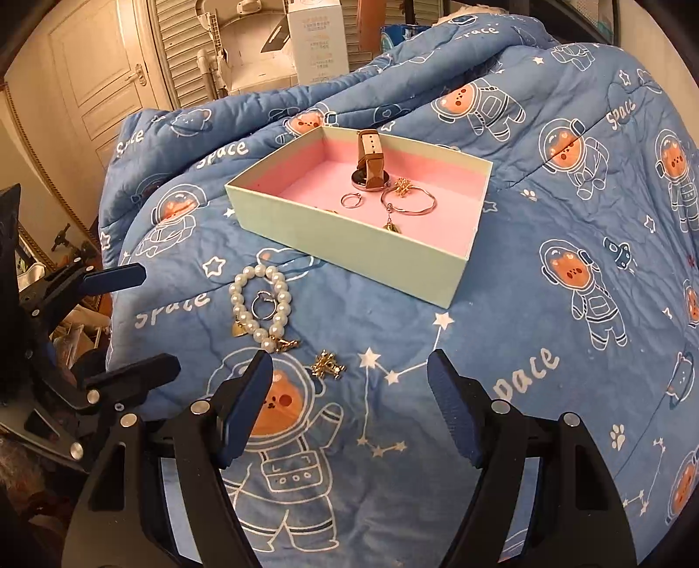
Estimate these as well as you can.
Input: Depth to the surface at (155, 407), please. I need it in inches.
Output: About 5.0 in from the camera.
Input: How far is the surface at (155, 407) located from the surface at (522, 133) (inches)?
Output: They're about 17.1 in apart.
Input: For the log: distance between the surface at (520, 379) and the surface at (414, 185) (inches)?
Output: My estimate is 8.5 in.
Input: is the surface at (205, 275) behind the surface at (414, 185) depth-wise
True or false?
Output: False
Input: Not the pixel distance, the real one: how far is the surface at (400, 268) from the surface at (205, 275) (inches)?
Output: ~6.2 in
Input: Which is farther from the spot the photo was taken from, the surface at (520, 379) or the surface at (522, 133)?
Output: The surface at (522, 133) lies farther out.
